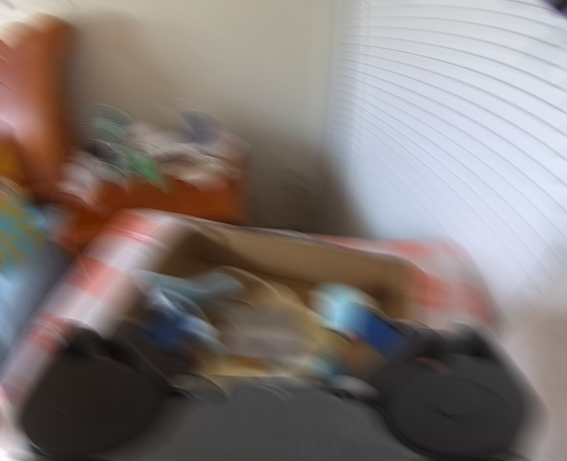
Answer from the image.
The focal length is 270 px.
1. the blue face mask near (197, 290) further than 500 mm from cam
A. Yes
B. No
B
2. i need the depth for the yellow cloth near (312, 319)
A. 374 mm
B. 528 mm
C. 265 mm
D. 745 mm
C
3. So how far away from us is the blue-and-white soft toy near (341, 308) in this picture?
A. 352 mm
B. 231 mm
B
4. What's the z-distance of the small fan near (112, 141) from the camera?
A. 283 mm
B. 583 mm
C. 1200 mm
B
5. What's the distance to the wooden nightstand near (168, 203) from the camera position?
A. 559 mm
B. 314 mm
A
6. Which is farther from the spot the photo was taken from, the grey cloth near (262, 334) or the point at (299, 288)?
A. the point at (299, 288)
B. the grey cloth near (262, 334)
A
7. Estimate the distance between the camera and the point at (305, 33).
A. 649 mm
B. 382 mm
A
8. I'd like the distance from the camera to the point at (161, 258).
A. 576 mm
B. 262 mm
B
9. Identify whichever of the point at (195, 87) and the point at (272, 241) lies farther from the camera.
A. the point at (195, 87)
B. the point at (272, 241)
A
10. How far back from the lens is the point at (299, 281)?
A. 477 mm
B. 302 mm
B
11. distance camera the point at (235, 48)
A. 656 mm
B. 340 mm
A
